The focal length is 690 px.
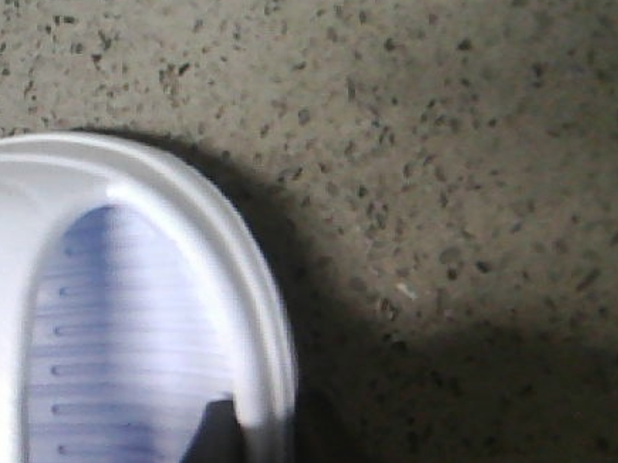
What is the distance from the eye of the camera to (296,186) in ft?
0.470

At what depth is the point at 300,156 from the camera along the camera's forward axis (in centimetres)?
14.4

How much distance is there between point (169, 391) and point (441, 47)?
0.271 feet

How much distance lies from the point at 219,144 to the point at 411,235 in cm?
4.6

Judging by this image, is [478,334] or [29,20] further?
[29,20]

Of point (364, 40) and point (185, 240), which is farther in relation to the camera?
point (364, 40)

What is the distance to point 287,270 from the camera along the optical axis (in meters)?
0.143

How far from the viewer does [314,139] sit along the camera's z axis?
0.143 metres

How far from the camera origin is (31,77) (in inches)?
6.57

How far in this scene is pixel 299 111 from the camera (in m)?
0.144

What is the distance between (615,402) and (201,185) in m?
0.082

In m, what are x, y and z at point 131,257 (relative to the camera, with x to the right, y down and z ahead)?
(-0.034, 0.005, 0.131)

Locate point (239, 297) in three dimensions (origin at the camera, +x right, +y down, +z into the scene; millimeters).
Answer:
(-11, 11, 112)

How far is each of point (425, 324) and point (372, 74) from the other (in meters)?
0.050

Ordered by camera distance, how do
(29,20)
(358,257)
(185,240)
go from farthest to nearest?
(29,20), (358,257), (185,240)

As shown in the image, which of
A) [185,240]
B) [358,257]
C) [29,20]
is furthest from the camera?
[29,20]

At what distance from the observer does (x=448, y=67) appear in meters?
0.135

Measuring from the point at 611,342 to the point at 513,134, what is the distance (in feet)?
0.133

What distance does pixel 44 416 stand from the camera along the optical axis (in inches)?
5.18

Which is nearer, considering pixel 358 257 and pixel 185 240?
pixel 185 240

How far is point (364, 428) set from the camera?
0.135 m

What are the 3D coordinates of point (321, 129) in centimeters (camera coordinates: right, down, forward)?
(0.3, -2.1, 14.2)
